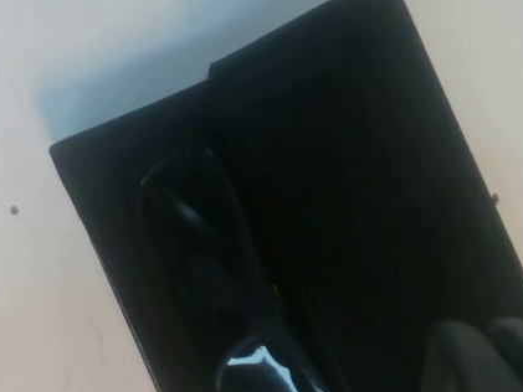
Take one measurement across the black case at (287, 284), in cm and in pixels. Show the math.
Actual size ≈ 13.1 cm
Endpoints: (142, 349), (489, 195)
Size in pixels = √((489 - 142)² + (349 - 195)²) = 380 px
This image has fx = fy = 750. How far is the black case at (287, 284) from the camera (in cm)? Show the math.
Depth = focal length × actual size / size in pixels = 750 × 13.1 / 380 = 25.9 cm
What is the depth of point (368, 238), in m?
0.26
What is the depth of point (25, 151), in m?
0.32
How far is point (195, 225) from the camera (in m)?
0.27
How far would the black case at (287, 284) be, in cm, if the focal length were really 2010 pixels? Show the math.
Depth = focal length × actual size / size in pixels = 2010 × 13.1 / 380 = 69.3 cm
